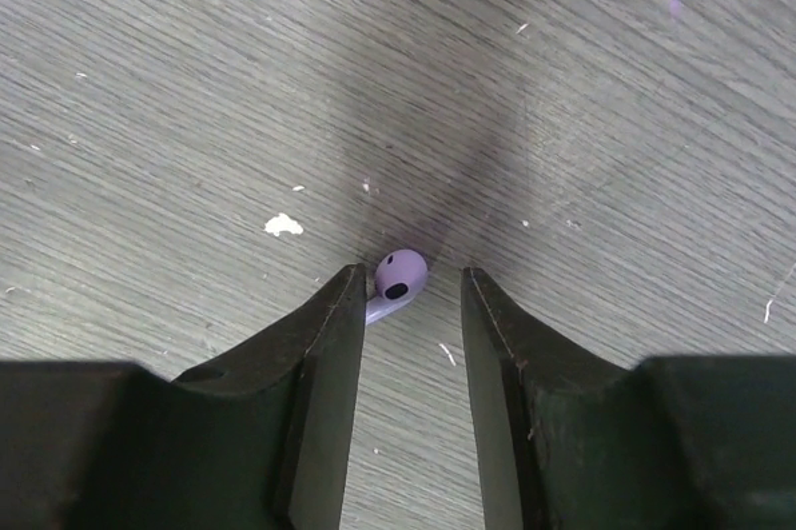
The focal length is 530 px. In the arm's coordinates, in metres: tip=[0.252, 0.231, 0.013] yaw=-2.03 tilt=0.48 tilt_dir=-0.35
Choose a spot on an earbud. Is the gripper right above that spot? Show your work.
Earbud: pixel (402, 273)
Spot straight below the gripper: (412, 278)
Error right in the image ≈ -0.003 m
Error up in the image ≈ 0.004 m
Image right, in the arm's axes = (cos(yaw), sin(yaw)) = (cos(-2.03), sin(-2.03)) = (-0.443, -0.896)
Image up, in the arm's axes = (-sin(yaw), cos(yaw)) = (0.896, -0.443)
Move = error right · image right + error up · image up = -0.003 · (-0.443, -0.896) + 0.004 · (0.896, -0.443) = (0.005, 0.001) m
Goal = tip + move = (0.252, 0.231) + (0.005, 0.001) = (0.257, 0.232) m
Length of the move = √(0.005² + 0.001²) = 0.005 m
Lined up (within 0.02 m)? 0.005 < 0.02, so yes
